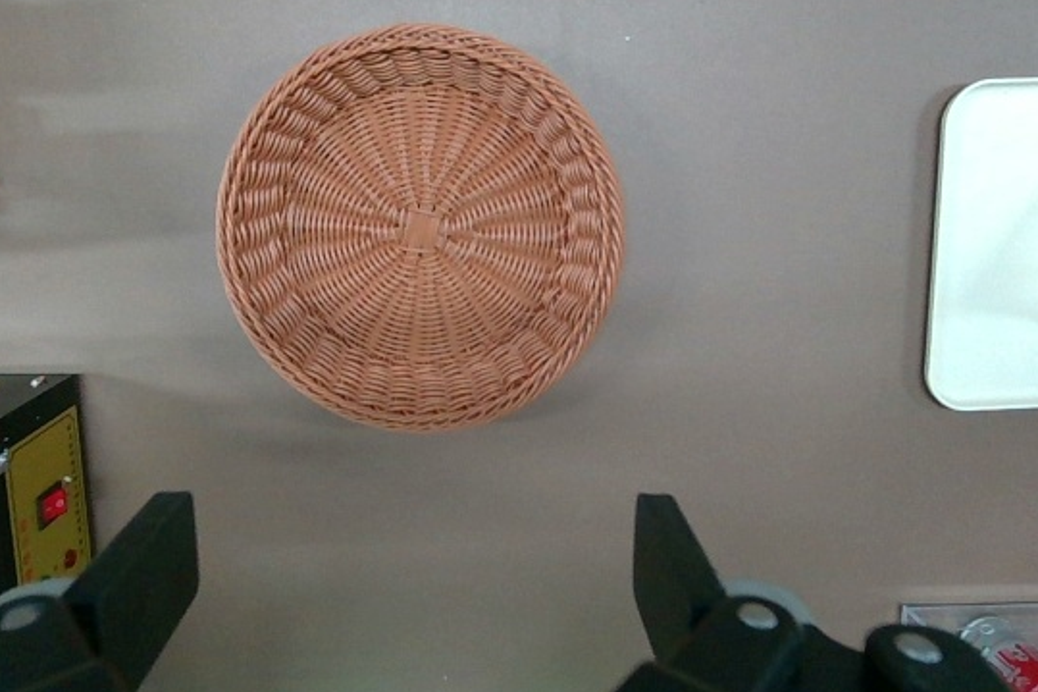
Q: depth of the reddish-brown wicker basket
A: approximately 57.3cm
Q: Looking at the picture, what's the actual width of the reddish-brown wicker basket?
A: approximately 28.8cm
